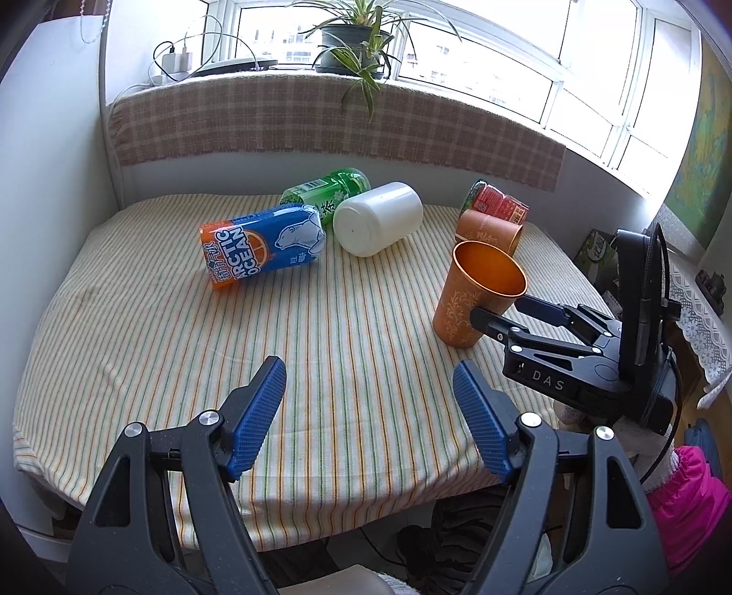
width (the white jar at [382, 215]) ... 6.5 cm
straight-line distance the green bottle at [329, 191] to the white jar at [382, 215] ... 8.4 cm
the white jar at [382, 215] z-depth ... 29.7 cm
